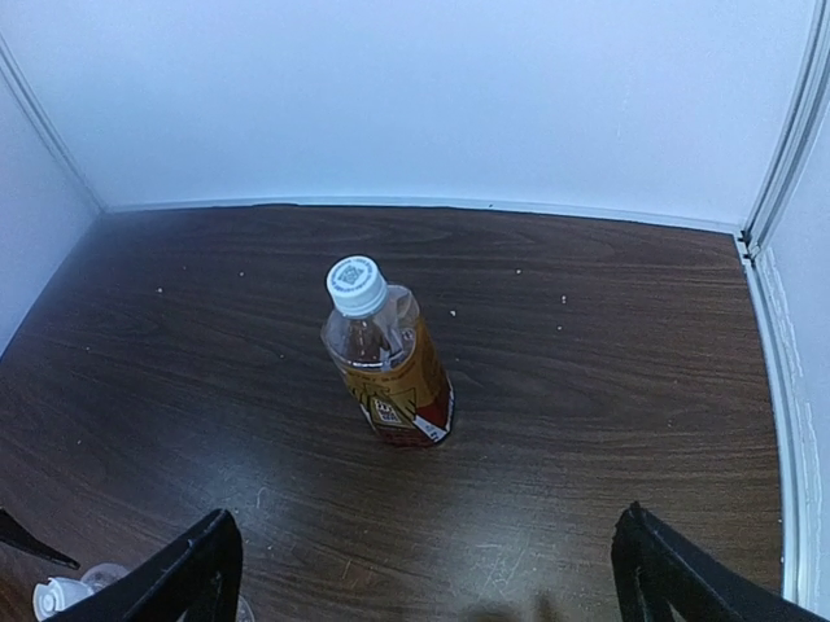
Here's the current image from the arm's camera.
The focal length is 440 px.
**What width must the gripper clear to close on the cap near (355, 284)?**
29 mm

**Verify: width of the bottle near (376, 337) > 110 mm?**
no

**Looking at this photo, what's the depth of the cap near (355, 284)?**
233 mm

